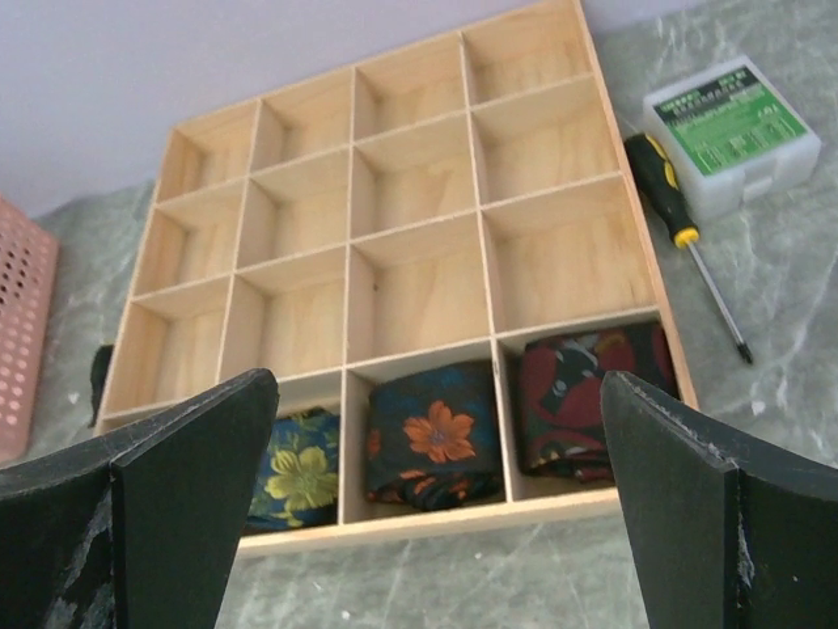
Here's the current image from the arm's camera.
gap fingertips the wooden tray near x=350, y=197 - 36 centimetres
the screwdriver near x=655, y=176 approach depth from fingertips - 27 centimetres
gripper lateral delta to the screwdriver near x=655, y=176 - 15 centimetres right
